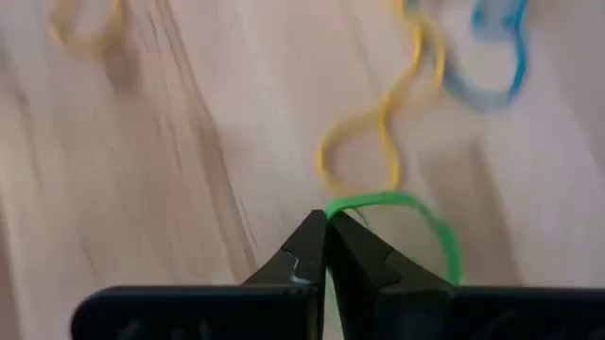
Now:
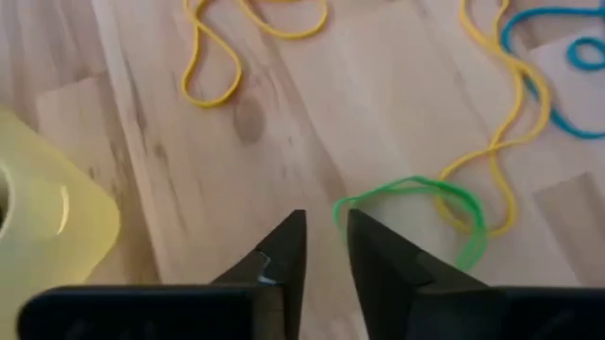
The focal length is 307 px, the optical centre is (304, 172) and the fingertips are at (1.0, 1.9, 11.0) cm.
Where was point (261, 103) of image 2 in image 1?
[138, 46]
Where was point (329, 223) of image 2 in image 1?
[198, 183]
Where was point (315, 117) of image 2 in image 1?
[198, 70]
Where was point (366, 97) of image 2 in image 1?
[257, 51]
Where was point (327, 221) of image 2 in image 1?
[197, 181]
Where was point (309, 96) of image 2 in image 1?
[194, 46]
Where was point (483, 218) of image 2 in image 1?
[364, 184]
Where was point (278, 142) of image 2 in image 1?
[155, 96]
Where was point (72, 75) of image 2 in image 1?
out of view
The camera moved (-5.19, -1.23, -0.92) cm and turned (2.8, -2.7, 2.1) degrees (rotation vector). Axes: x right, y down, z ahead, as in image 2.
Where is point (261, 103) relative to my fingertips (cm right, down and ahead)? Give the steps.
Match in image 1: (138, 46)
Lens distortion: small
Corrected for the turn = (138, 46) rotated by (-2.8, 2.7, -2.1) degrees = (155, 72)
Shift in x = 155 − 261 = -106 px
Pixels from centre = 155 − 304 = -149 px
Depth = (focal length × move right − pixels from centre × move ahead) / shift = (307 × (-5.19) − (-149) × (-0.92)) / (-106) = (-1593.33 − 137.08) / (-106) = -1730.41 / (-106) = 16.3 cm
Right of the camera = (x − centre x) × depth / focal length = (261 − 304) × 16.3 / 307 = -2.3 cm
Down from the camera = (y − centre y) × depth / focal length = (103 − 172) × 16.3 / 307 = -3.7 cm
Offset = (right, down, depth) − fingertips = (-2.3, -3.7, 16.3) − (1.0, 1.9, 11.0) = (-3.3, -5.6, 5.3) cm
Is that point where the fingertips would close? no
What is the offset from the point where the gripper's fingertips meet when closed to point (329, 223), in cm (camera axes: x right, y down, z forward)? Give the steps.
Match in image 1: (198, 183)
Lens distortion: small
Corrected for the turn = (198, 183) rotated by (-2.8, 2.7, -2.1) degrees = (214, 201)
Shift in x = 214 − 329 = -115 px
Pixels from centre = 214 − 304 = -90 px
Depth = (focal length × move right − pixels from centre × move ahead) / shift = (307 × (-5.19) − (-90) × (-0.92)) / (-115) = (-1593.33 − 82.8) / (-115) = -1676.13 / (-115) = 14.6 cm
Right of the camera = (x − centre x) × depth / focal length = (329 − 304) × 14.6 / 307 = 1.2 cm
Down from the camera = (y − centre y) × depth / focal length = (223 − 172) × 14.6 / 307 = 2.4 cm
Offset = (right, down, depth) − fingertips = (1.2, 2.4, 14.6) − (1.0, 1.9, 11.0) = (0.2, 0.5, 3.6) cm
Is that point where the fingertips would close? no
